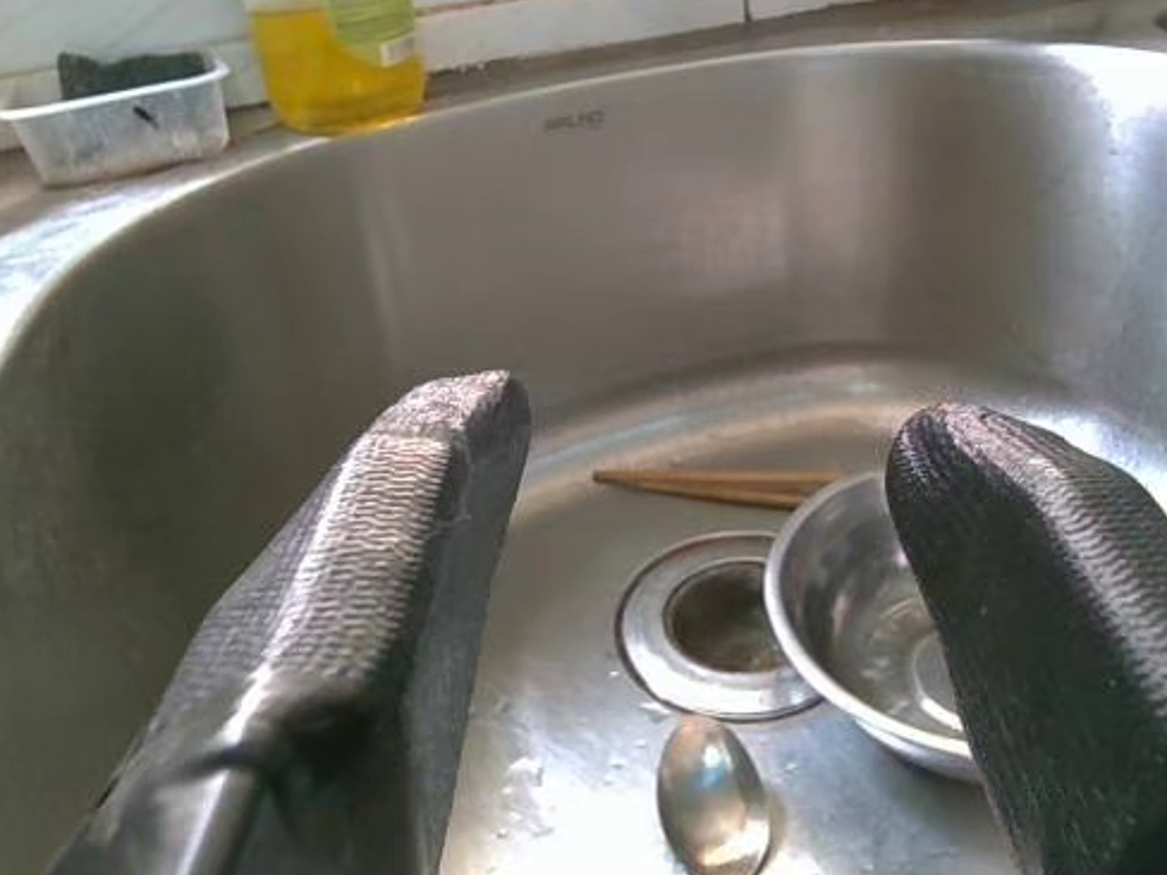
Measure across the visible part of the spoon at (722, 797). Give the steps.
True span ≈ 3.6 cm
Edge pixels: (663, 827), (761, 778)
Apparent span = √((761 − 663)² + (827 − 778)²) = 110 px
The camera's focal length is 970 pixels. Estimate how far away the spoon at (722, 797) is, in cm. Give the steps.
Distance = focal length × true span / apparent span = 970 × 3.6 / 110 = 31.7 cm
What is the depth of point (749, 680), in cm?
38.2
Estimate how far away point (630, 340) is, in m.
0.500
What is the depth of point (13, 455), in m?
0.231
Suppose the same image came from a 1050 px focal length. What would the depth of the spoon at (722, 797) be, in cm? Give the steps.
Distance = focal length × true span / apparent span = 1050 × 3.6 / 110 = 34.4 cm
